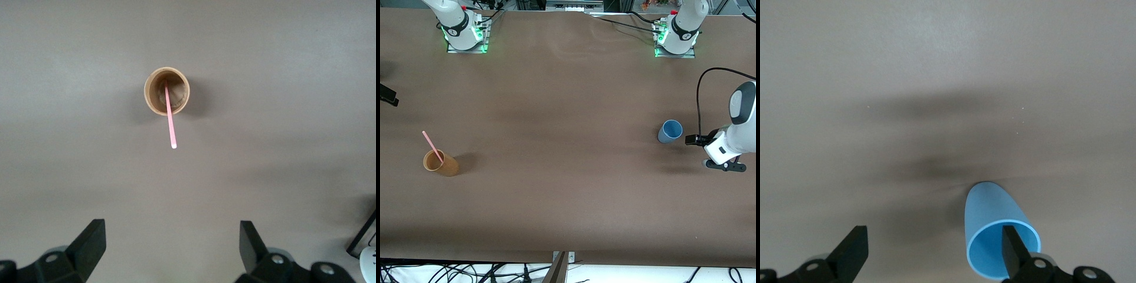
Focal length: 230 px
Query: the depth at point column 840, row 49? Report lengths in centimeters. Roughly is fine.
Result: 26
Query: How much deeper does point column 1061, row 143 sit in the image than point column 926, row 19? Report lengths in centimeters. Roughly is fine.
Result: 6
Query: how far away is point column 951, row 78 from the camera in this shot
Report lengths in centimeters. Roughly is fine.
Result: 28
